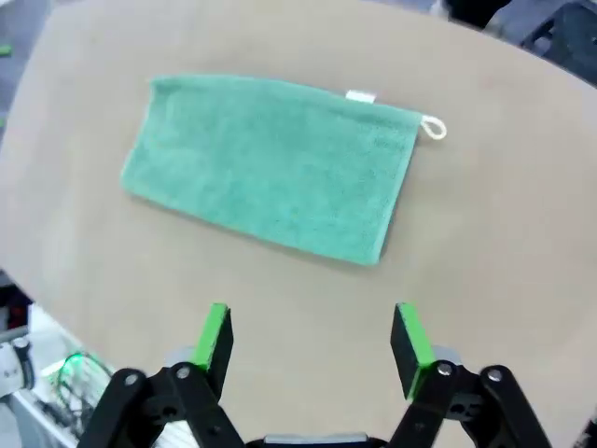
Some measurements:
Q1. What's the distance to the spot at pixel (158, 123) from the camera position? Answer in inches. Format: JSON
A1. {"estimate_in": 16.0}

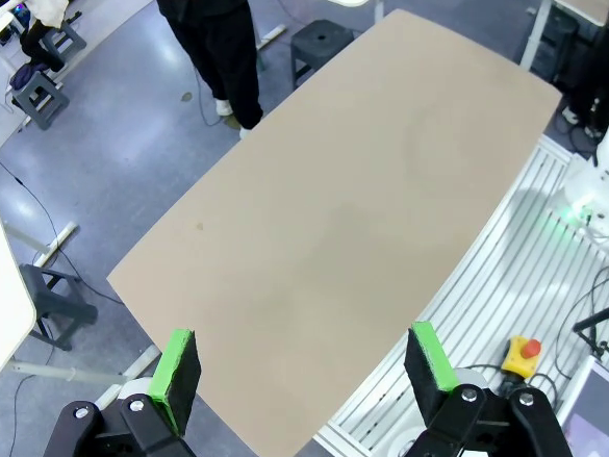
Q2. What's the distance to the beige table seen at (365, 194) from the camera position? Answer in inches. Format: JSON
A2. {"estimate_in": 32.6}

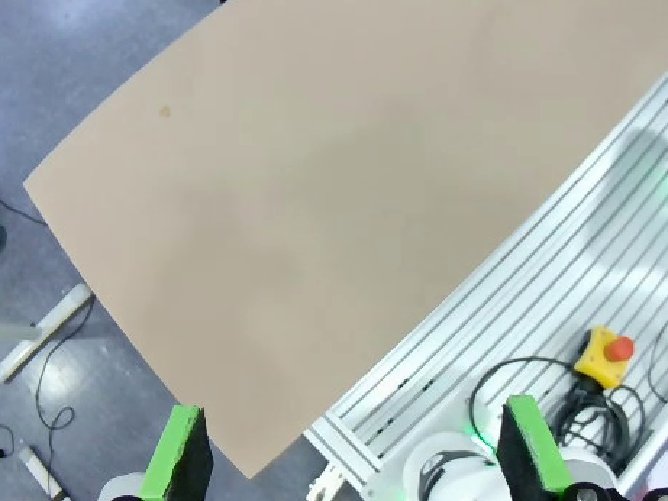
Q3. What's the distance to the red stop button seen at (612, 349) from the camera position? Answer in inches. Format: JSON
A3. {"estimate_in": 28.3}

